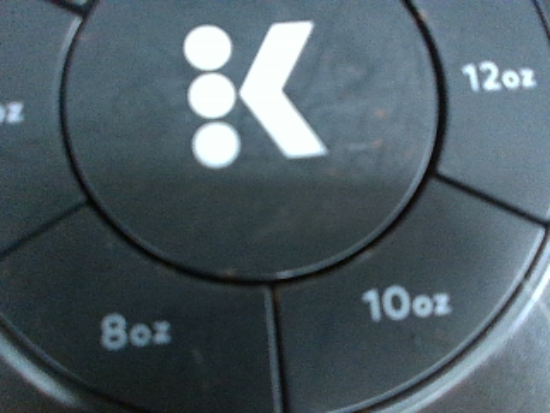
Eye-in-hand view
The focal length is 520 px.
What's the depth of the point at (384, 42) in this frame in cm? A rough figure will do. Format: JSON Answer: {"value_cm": 6}
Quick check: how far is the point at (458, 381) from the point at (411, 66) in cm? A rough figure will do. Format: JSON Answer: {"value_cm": 3}
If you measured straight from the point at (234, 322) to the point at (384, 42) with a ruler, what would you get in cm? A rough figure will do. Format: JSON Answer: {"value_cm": 3}
